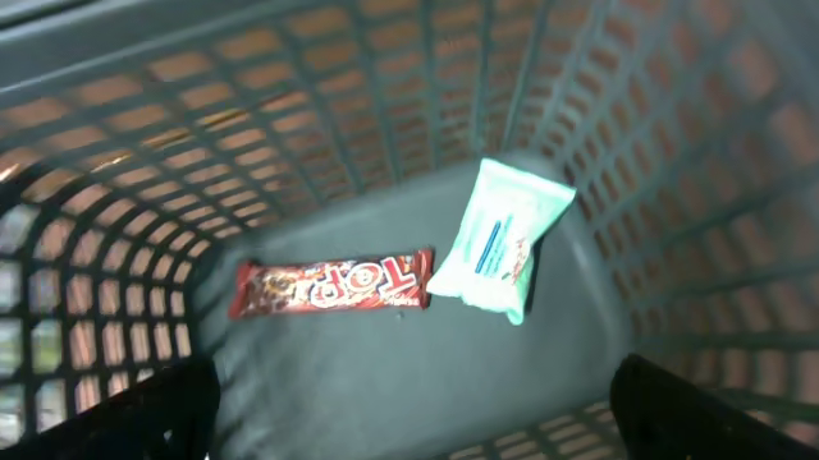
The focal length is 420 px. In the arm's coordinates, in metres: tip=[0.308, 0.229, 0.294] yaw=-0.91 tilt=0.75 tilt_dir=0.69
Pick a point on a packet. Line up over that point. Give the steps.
Packet: pixel (502, 239)
Spot straight below the gripper: (418, 361)
Gap right in the picture ~ 0.070 m
Gap up in the picture ~ 0.099 m
Picture right, in the arm's axes = (cos(yaw), sin(yaw)) = (cos(-0.91), sin(-0.91)) = (0.614, -0.790)
Picture up, in the arm's axes = (-sin(yaw), cos(yaw)) = (0.790, 0.614)
Move = gap right * picture right + gap up * picture up = 0.070 * (0.614, -0.790) + 0.099 * (0.790, 0.614) = (0.121, 0.005) m
New position = tip + move = (0.308, 0.229) + (0.121, 0.005) = (0.429, 0.234) m
Distance to move = sqrt(0.121**2 + 0.005**2) = 0.121 m
Already lined up (within 0.02 m)? 0.121 >= 0.02, so no
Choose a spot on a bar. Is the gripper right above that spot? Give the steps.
Bar: pixel (330, 284)
Spot straight below the gripper: (418, 361)
Gap right in the picture ~ -0.076 m
Gap up in the picture ~ 0.063 m
Picture right, in the arm's axes = (cos(yaw), sin(yaw)) = (cos(-0.91), sin(-0.91)) = (0.614, -0.790)
Picture up, in the arm's axes = (-sin(yaw), cos(yaw)) = (0.790, 0.614)
Move = gap right * picture right + gap up * picture up = -0.076 * (0.614, -0.790) + 0.063 * (0.790, 0.614) = (0.003, 0.099) m
New position = tip + move = (0.308, 0.229) + (0.003, 0.099) = (0.311, 0.328) m
Distance to move = sqrt(0.003**2 + 0.099**2) = 0.099 m
Lined up (within 0.02 m)? 0.099 >= 0.02, so no
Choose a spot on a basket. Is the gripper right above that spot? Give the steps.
Basket: pixel (385, 77)
Spot straight below the gripper: (418, 361)
Gap right in the picture ~ -0.019 m
Gap up in the picture ~ 0.165 m
Picture right, in the arm's axes = (cos(yaw), sin(yaw)) = (cos(-0.91), sin(-0.91)) = (0.614, -0.790)
Picture up, in the arm's axes = (-sin(yaw), cos(yaw)) = (0.790, 0.614)
Move = gap right * picture right + gap up * picture up = -0.019 * (0.614, -0.790) + 0.165 * (0.790, 0.614) = (0.119, 0.116) m
New position = tip + move = (0.308, 0.229) + (0.119, 0.116) = (0.427, 0.345) m
Distance to move = sqrt(0.119**2 + 0.116**2) = 0.166 m
Lined up (within 0.02 m)? 0.166 >= 0.02, so no
